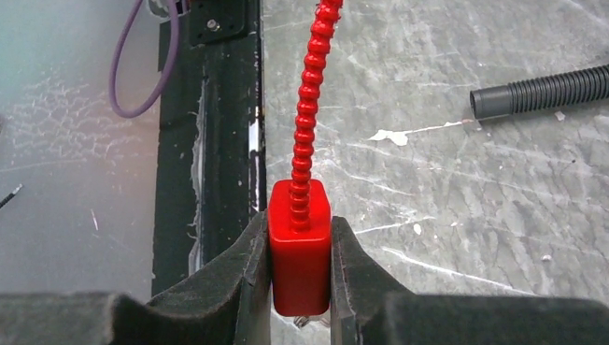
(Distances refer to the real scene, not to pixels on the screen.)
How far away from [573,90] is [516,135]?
5.1 centimetres

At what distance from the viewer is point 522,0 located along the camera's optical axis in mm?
344

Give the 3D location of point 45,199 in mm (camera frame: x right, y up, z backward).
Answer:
(-305, -32, -484)

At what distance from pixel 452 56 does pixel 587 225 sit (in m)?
0.17

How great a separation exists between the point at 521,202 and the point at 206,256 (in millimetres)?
278

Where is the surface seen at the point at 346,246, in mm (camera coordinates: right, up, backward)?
(12, -20, -110)

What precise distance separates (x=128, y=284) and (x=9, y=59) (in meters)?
0.40

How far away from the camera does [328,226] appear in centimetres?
11.6

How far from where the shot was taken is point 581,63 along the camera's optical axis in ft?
1.03

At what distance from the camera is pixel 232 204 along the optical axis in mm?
393

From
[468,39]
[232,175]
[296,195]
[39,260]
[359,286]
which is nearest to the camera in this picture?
[359,286]

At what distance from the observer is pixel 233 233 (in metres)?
0.39

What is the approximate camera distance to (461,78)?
0.35m

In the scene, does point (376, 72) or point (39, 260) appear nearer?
point (376, 72)

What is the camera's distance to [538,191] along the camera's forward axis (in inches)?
11.88

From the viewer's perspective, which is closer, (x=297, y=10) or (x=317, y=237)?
(x=317, y=237)

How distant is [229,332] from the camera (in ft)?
0.25

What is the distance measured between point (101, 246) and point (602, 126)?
1.563 feet

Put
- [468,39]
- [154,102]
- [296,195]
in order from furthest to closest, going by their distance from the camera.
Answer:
1. [154,102]
2. [468,39]
3. [296,195]

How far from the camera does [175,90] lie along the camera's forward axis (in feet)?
1.49

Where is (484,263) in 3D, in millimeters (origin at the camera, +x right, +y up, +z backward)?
(137, -69, -302)

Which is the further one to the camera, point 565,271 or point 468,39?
point 468,39

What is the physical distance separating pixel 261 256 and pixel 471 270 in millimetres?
245
